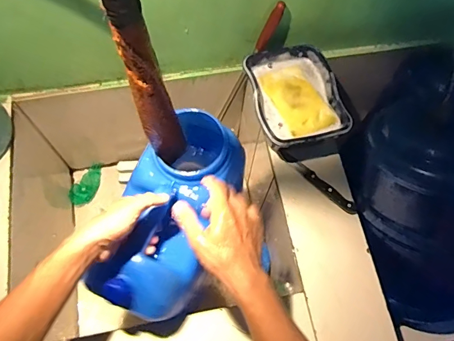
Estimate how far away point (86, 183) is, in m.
1.106
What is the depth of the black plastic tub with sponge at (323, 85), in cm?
77.2
